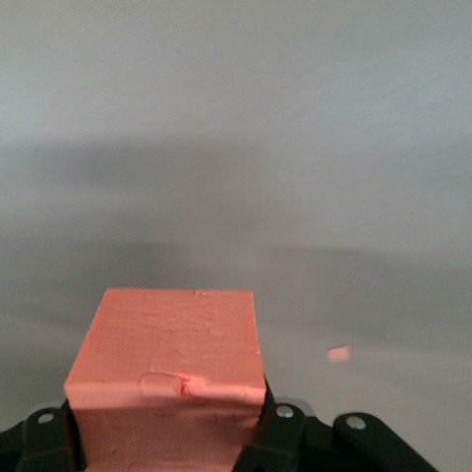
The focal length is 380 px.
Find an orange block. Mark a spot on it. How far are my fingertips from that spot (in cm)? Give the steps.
Where the fingertips would meet: pixel (176, 376), depth ≈ 16.4 cm
Orange block: pixel (164, 383), depth ≈ 11.9 cm
Forward = object depth − fingertip depth = 11.9 − 16.4 = -4.5 cm
Right of the fingertips ≈ -0.1 cm
Down from the fingertips ≈ -1.4 cm
Straight-line distance = √(forward² + right² + down²) = √((-4.5)² + (-0.1)² + (-1.4)²) = 4.7 cm
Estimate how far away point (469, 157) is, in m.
0.239
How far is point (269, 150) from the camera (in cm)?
25.8
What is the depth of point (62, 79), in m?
0.268
